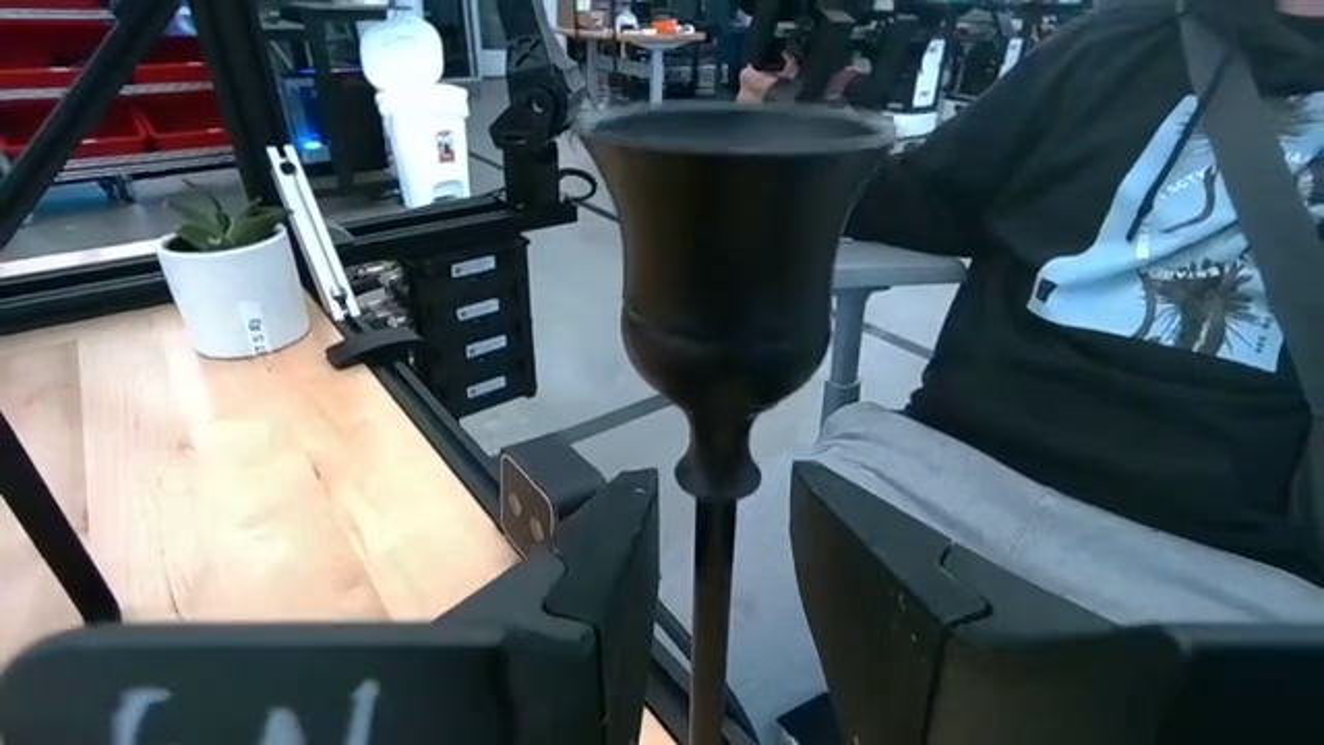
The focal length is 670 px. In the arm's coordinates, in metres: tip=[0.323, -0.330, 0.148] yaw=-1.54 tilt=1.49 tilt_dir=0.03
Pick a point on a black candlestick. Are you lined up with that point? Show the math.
Black candlestick: at (733, 176)
Spot straight below the gripper: below the picture
Error right in the picture ≈ -0.006 m
Error up in the picture ≈ -0.032 m, after correcting for the viewing angle (in raw pixels, the point is above the landing spot)
Picture right, in the arm's axes = (cos(yaw), sin(yaw)) = (cos(-1.54), sin(-1.54)) = (0.031, -1.000)
Picture up, in the arm's axes = (-sin(yaw), cos(yaw)) = (1.000, 0.031)
Move = error right × picture right + error up × picture up = -0.006 × (0.031, -1.000) + (-0.032) × (1.000, 0.031) = (-0.032, 0.005) m
Target = tip + move = (0.323, -0.330) + (-0.032, 0.005) = (0.291, -0.325) m
Distance to move = √((-0.032)² + 0.005²) = 0.032 m
Lined up (within 0.02 m)? 0.032 ≥ 0.02, so no
